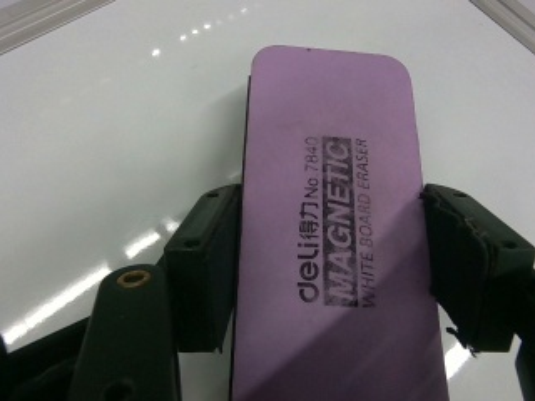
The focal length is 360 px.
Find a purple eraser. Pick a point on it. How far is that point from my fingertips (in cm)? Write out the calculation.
Where the fingertips would meet: at (328, 224), depth ≈ 11.4 cm
Purple eraser: at (338, 338), depth ≈ 7.7 cm
Forward = object depth - fingertip depth = 7.7 - 11.4 = -3.7 cm
Right of the fingertips ≈ -0.1 cm
Down from the fingertips ≈ 2.2 cm
Total distance = √(forward² + right² + down²) = √((-3.7)² + (-0.1)² + 2.2²) = 4.3 cm
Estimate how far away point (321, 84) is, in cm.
9.9
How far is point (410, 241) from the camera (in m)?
0.087
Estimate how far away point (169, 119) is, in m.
0.134
